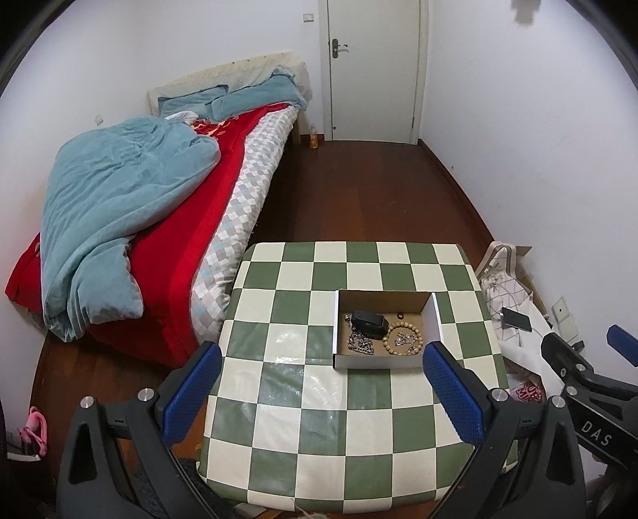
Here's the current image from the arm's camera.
What depth does the camera see the bed located at <168, 224> at? Tell me briefly.
Answer: Close to 58.7 centimeters.
Is the white door located at <373, 68> more in the foreground than the black case located at <369, 320>?
Answer: No
How far into the scene is point <422, 113>, counting from the camera? Tell me briefly.
Answer: Maybe 183.0 centimeters.
Report the depth value at the open cardboard box located at <384, 362>. Tell me briefly.
Answer: 36.1 centimeters from the camera.
From this vantage point, how far off is point <315, 308>? Tell me briefly.
Answer: That's 47.8 centimeters.
